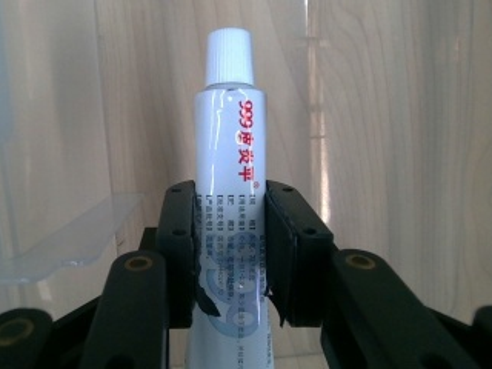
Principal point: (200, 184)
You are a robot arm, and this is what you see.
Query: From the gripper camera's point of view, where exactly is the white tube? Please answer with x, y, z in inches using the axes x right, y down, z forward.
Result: (0.3, 1.7, 3.6)
